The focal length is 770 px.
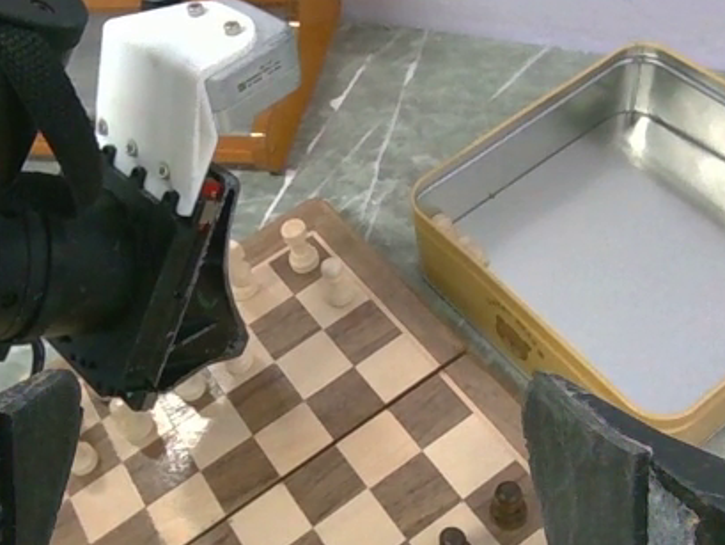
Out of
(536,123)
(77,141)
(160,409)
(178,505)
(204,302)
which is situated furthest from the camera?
(536,123)

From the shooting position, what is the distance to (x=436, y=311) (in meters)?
0.437

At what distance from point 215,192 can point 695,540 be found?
0.744 feet

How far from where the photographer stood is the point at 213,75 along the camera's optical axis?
0.249 metres

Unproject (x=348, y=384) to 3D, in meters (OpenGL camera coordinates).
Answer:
(-0.008, -0.056, -0.387)

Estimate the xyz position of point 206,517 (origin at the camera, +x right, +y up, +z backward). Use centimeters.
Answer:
(-7.4, -11.5, -35.5)

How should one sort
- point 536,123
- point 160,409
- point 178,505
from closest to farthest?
point 178,505 < point 160,409 < point 536,123

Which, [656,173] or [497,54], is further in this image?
[497,54]

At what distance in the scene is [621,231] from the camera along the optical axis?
0.446 m

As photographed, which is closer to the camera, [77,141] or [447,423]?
[77,141]

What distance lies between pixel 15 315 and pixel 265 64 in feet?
0.384

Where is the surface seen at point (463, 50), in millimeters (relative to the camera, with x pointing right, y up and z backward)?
(73, 161, -570)

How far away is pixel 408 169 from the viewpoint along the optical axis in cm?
50.6

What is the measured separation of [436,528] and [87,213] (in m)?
0.198

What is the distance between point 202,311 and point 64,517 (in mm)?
130

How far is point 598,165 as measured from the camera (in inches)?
18.81

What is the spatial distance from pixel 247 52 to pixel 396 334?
186 mm

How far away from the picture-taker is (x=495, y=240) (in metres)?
0.453

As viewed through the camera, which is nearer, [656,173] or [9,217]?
[9,217]

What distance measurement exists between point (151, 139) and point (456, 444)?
0.638ft

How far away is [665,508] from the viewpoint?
0.086 m

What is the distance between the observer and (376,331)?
403mm

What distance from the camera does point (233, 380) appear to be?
0.398m
